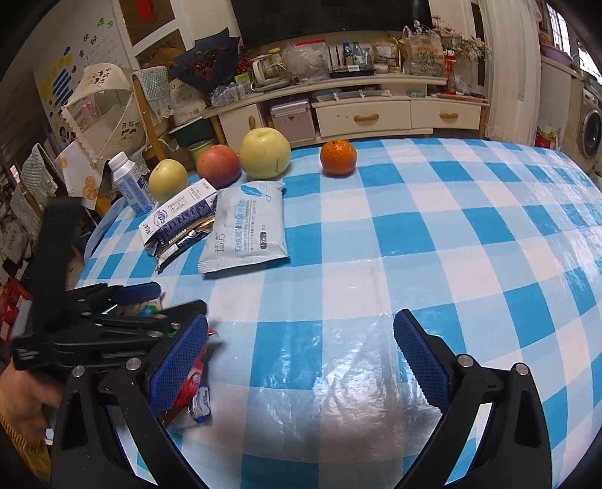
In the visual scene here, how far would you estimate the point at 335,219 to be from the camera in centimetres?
25.1

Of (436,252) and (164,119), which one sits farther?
(164,119)

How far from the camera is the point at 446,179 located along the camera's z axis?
260 millimetres

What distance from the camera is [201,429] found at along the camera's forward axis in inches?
5.05

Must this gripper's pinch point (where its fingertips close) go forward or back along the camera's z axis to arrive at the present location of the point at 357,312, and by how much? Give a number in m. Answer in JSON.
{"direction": "forward", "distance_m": 0.046}

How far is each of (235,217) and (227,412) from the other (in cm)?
19.8

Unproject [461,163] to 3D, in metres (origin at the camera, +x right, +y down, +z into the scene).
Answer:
(0.244, -0.131, 0.277)

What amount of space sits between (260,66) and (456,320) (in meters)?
1.360

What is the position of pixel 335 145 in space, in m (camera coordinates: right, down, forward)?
(0.044, -0.138, 0.284)

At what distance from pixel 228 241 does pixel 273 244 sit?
0.051 meters

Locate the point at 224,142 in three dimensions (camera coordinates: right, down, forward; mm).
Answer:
(-489, -659, 1275)

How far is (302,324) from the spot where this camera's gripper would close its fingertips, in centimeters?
5.5

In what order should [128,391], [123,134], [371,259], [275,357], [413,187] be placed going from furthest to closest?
1. [123,134]
2. [413,187]
3. [371,259]
4. [275,357]
5. [128,391]

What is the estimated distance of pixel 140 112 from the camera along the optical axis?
2.936 ft

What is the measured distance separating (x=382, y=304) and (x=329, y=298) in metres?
0.045

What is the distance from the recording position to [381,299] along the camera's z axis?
0.582 feet

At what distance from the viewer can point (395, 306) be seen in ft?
0.559

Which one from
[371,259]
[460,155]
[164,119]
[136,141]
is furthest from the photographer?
[164,119]

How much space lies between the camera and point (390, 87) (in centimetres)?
100.4

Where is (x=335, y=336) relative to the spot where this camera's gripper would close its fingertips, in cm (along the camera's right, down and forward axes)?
(2.4, 3.0, 3.7)

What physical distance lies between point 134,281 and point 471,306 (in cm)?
38.8

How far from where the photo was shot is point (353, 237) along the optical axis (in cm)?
22.8

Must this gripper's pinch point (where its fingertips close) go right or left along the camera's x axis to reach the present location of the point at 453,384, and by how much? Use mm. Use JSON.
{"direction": "right", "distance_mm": 50}

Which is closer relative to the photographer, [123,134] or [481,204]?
[481,204]

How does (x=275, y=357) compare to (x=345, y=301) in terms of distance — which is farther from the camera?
(x=345, y=301)

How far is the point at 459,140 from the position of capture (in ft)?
1.072

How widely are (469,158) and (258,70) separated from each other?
115.9cm
